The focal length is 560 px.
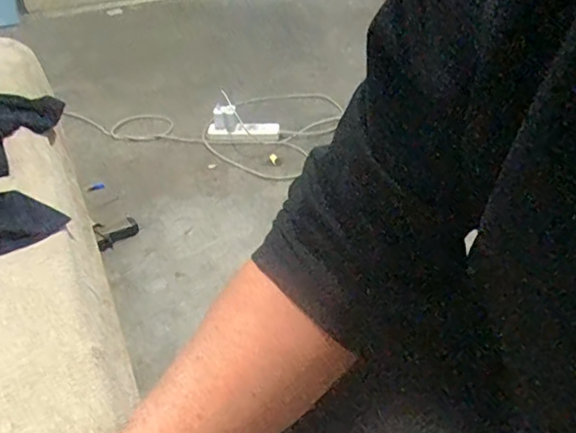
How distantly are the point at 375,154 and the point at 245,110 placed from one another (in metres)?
1.19

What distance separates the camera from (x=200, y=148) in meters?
1.44

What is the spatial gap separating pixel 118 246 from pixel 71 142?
0.852 feet

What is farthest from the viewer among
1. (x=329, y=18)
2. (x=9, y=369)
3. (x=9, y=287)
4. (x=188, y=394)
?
(x=329, y=18)

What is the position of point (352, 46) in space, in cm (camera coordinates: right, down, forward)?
(20.7, -54.8, 178.8)

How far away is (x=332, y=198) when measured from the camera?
0.36 metres

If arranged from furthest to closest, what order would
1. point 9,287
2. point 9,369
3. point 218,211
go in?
point 218,211 → point 9,287 → point 9,369

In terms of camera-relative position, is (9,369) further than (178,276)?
No

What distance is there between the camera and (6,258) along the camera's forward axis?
655 mm

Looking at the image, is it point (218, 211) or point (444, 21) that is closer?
point (444, 21)

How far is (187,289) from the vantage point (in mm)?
1092

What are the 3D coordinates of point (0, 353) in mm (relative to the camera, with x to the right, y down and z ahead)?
(-284, 135, 548)

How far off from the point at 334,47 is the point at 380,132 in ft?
5.20

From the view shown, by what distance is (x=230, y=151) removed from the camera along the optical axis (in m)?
1.42

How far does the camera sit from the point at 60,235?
0.72m

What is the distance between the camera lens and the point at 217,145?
1.44 meters

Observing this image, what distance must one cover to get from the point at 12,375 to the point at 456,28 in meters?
0.49

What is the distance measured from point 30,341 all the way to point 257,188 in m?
0.78

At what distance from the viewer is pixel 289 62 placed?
175.0 cm

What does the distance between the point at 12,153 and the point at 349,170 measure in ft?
2.17

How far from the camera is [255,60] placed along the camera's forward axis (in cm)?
178.5

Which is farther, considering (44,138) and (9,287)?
(44,138)

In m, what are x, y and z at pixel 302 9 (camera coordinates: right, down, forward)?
(0.046, -0.671, 1.790)
